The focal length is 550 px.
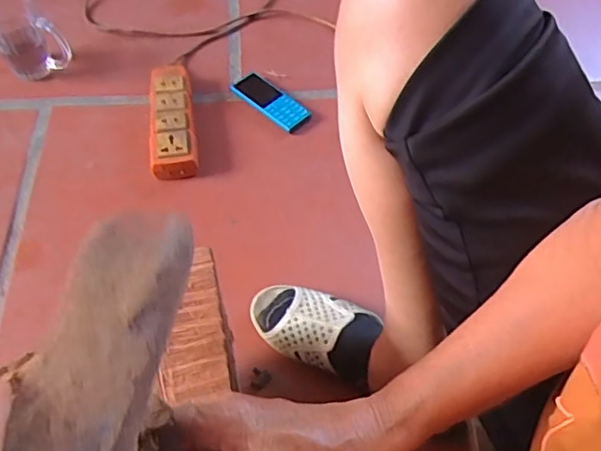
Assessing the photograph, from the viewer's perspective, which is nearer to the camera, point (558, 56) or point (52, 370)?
point (52, 370)

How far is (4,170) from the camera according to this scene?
0.791 metres

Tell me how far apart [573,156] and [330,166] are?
0.452m

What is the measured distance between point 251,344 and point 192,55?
1.669 ft

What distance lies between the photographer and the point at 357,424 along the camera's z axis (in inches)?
11.34

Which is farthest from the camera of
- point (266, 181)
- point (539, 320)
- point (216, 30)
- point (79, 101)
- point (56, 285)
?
point (216, 30)

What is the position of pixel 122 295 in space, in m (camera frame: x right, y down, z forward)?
(-0.079, 0.031, 0.245)

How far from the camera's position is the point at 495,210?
0.335 metres

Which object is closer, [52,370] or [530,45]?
[52,370]

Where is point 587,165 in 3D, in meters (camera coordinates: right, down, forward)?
(0.176, -0.037, 0.339)

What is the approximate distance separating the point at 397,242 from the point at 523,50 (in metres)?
0.162

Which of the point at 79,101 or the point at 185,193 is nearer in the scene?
the point at 185,193

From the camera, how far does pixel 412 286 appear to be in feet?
1.498

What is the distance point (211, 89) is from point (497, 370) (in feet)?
2.200

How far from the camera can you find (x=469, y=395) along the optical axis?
0.301 meters

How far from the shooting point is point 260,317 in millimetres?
633

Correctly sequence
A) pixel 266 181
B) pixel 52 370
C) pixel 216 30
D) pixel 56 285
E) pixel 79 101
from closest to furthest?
pixel 52 370 → pixel 56 285 → pixel 266 181 → pixel 79 101 → pixel 216 30

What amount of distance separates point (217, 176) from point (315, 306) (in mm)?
247

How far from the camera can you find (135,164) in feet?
2.522

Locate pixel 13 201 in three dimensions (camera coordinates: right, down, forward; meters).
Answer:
(-0.397, -0.033, 0.767)

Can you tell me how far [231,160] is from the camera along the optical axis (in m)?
0.773

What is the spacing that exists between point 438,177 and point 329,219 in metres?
0.390

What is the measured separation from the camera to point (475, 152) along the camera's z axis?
321 millimetres
